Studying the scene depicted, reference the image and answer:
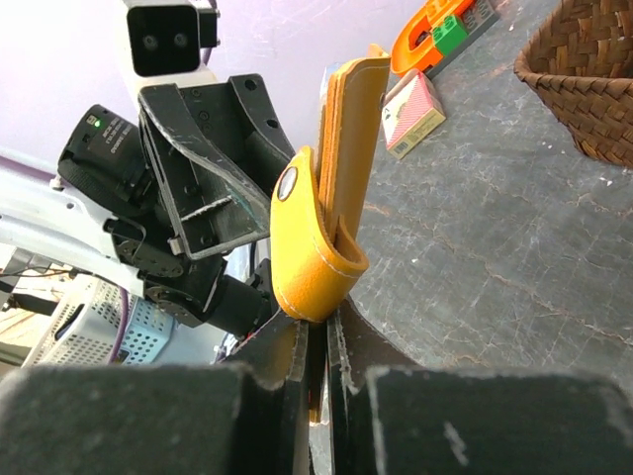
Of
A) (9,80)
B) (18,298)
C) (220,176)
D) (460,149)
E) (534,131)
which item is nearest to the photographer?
(220,176)

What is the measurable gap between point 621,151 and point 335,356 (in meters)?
0.228

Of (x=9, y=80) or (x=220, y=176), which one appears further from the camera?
(x=9, y=80)

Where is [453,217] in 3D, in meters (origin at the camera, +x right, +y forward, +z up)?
(0.111, 0.343, 0.016)

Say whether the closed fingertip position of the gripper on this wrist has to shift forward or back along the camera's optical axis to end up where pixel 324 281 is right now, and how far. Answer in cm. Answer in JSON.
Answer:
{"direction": "back", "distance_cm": 5.5}

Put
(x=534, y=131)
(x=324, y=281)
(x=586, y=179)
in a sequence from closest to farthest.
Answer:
(x=324, y=281) < (x=586, y=179) < (x=534, y=131)

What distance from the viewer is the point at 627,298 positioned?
0.678ft

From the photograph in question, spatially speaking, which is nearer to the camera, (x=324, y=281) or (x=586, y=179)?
(x=324, y=281)

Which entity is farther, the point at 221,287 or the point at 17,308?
the point at 17,308

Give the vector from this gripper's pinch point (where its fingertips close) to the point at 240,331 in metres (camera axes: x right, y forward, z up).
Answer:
(-0.091, 0.360, -0.094)

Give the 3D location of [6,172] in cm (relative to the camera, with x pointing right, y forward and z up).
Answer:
(-26.7, 37.1, 5.6)

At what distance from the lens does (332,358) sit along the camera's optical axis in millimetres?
81

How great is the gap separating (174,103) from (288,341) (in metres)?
0.189

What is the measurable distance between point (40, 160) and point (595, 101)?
0.430 metres

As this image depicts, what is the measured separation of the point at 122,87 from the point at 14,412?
0.725 m

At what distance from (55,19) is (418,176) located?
56.1 centimetres

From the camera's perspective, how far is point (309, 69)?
2.256 ft

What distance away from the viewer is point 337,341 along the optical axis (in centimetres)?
9.0

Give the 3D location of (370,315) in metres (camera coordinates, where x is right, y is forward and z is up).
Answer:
(0.047, 0.367, -0.067)

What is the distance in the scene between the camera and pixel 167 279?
435 mm

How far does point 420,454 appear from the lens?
3.0 cm

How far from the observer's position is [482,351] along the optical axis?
0.260m

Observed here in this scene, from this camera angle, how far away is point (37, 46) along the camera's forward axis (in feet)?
2.020

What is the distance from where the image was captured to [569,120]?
0.240 m

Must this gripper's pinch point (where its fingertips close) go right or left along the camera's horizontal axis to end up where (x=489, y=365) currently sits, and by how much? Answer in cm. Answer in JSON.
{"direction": "right", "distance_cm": 10.1}

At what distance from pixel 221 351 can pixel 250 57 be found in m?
0.444

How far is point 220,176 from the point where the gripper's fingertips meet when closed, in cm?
8.7
